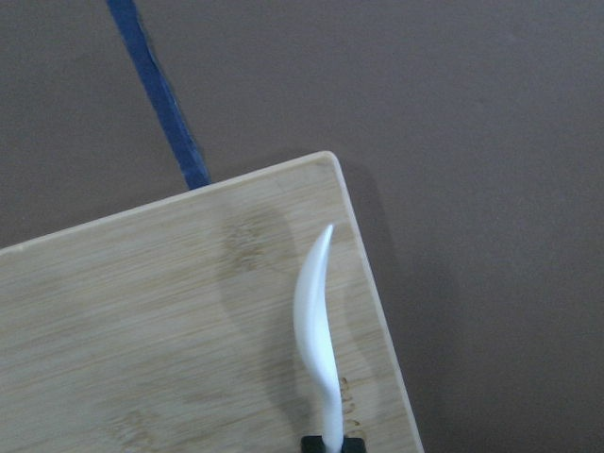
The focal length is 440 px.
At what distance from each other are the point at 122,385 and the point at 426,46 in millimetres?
180

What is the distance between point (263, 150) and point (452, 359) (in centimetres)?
12.2

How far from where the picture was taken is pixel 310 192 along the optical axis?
167mm

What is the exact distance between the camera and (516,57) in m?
0.18

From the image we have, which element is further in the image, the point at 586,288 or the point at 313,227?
the point at 586,288

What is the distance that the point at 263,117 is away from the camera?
6.98 inches

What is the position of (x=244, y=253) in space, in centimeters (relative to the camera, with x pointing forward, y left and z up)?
(16.7, 2.2, -0.9)

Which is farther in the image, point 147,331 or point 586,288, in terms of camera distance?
point 586,288

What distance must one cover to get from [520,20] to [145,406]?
21.7cm

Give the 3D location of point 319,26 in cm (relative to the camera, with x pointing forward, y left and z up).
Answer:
(17.6, -0.7, 8.1)

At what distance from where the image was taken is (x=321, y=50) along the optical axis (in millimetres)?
177

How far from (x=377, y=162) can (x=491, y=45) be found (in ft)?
0.22

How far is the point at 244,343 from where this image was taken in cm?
17.0

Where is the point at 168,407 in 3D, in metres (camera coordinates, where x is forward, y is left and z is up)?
(0.170, 0.052, -0.069)

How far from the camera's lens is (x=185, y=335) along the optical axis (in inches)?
6.62

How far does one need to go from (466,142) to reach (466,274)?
0.06 meters

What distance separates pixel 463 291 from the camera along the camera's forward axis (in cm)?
19.0

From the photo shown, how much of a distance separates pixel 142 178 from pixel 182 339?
66 mm

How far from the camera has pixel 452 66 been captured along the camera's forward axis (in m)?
0.18

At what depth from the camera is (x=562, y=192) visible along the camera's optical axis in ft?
0.62
